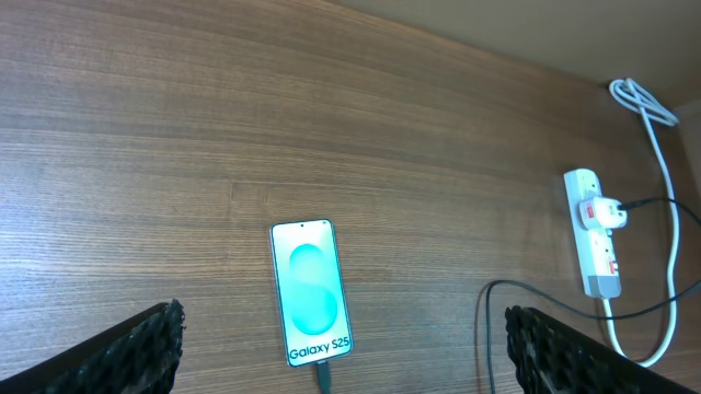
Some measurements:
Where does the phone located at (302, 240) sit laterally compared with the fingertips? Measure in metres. Best guess: 0.052 m to the left.
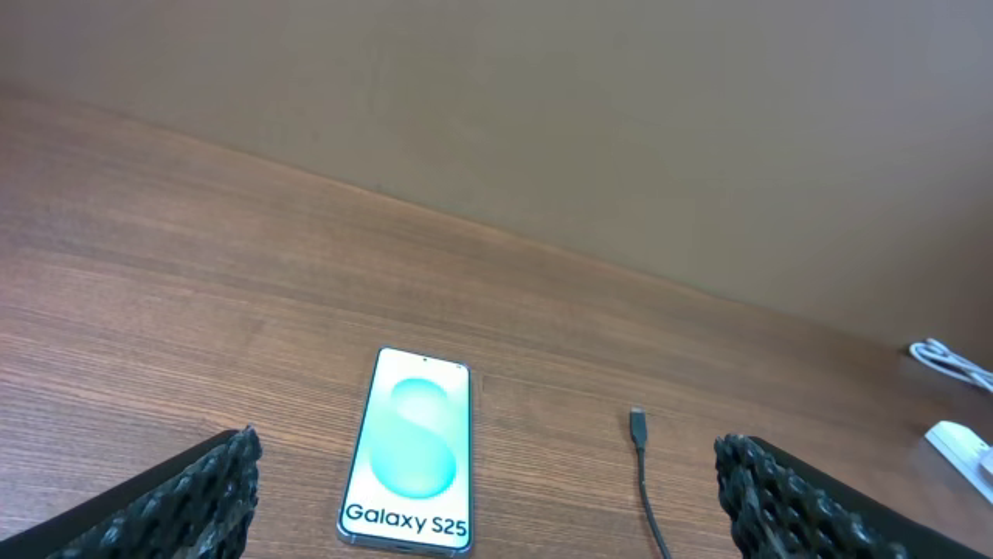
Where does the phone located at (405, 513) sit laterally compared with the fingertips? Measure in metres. Best guess: 0.047 m to the left.
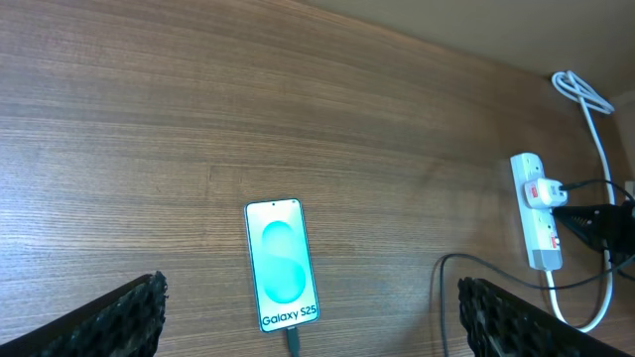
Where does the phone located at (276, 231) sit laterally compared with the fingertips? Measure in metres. Best guess: 0.049 m to the left.
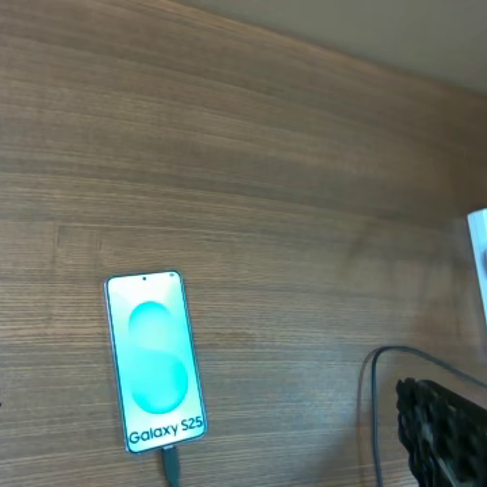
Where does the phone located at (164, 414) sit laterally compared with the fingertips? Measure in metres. Best guess: 0.034 m to the left.
